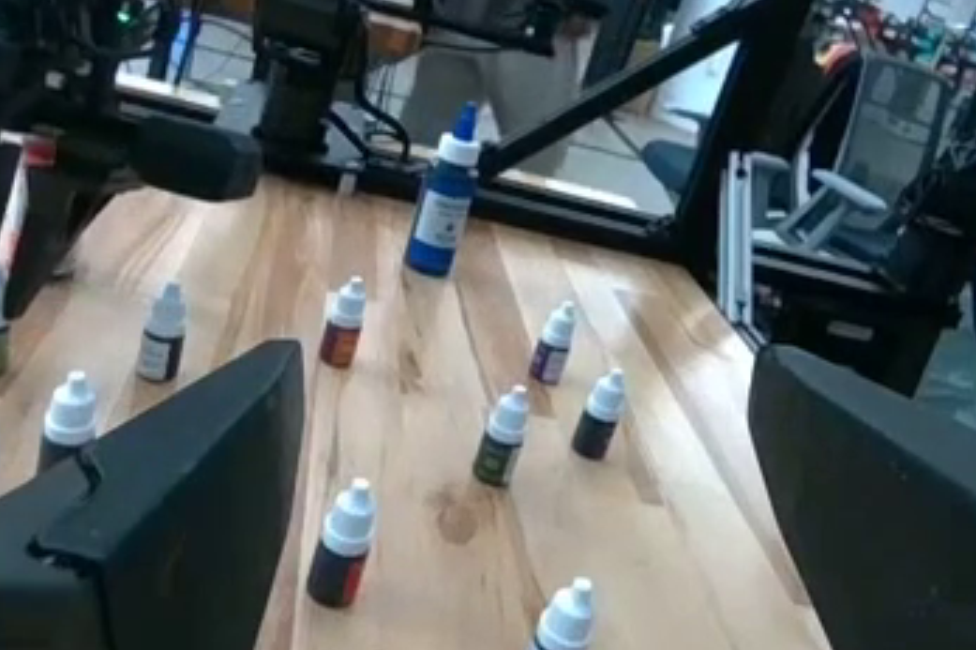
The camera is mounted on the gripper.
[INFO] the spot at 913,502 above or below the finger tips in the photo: below
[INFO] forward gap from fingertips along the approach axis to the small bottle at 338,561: 161 millimetres
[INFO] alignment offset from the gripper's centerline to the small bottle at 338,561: 54 millimetres left, 159 millimetres down
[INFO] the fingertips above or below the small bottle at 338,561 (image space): above
